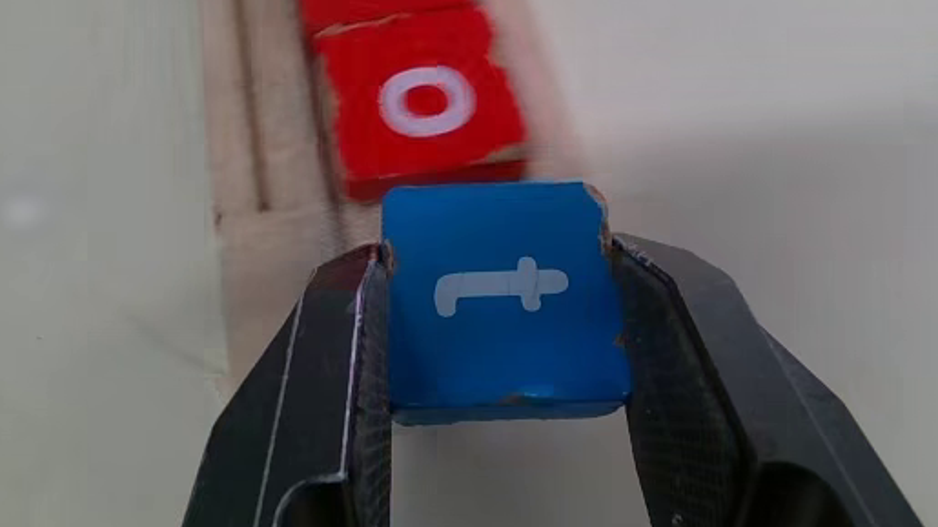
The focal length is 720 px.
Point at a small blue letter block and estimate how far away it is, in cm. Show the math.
Location: (503, 296)
Edge pixels: (501, 185), (512, 418)
Span in pixels = √((512 − 501)² + (418 − 185)²) = 233 px
Physical span ≈ 3.2 cm
Depth = focal length × physical span ÷ span in pixels = 720 × 3.2 ÷ 233 = 9.9 cm
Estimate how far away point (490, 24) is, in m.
0.12
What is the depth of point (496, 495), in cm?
9.3
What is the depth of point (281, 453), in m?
0.06
